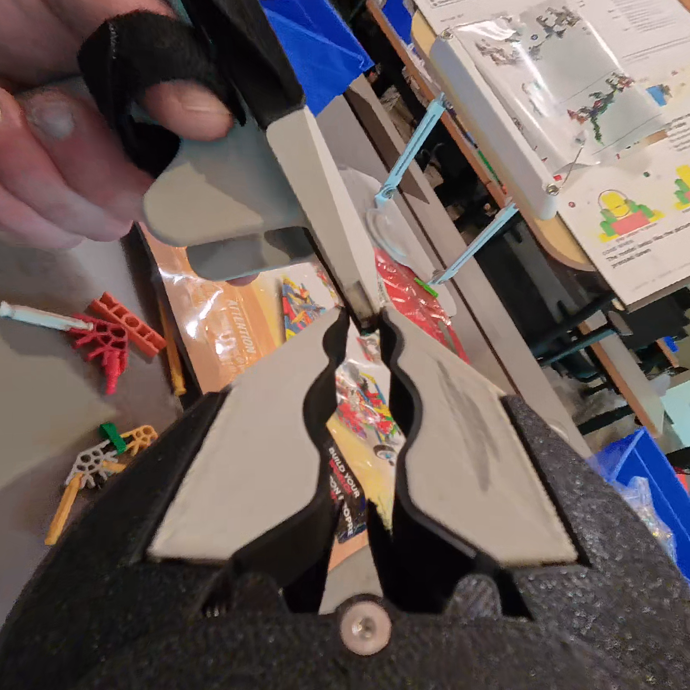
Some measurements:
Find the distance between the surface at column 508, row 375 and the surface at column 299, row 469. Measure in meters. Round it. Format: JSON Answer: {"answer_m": 0.55}
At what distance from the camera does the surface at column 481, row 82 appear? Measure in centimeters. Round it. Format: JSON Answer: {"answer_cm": 39}
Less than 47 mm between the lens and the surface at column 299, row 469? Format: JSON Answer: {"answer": false}
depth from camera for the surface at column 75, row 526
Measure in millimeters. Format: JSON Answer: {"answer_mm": 69}
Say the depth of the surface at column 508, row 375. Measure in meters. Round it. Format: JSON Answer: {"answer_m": 0.57}
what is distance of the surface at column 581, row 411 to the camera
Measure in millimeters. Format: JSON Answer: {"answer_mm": 3552}
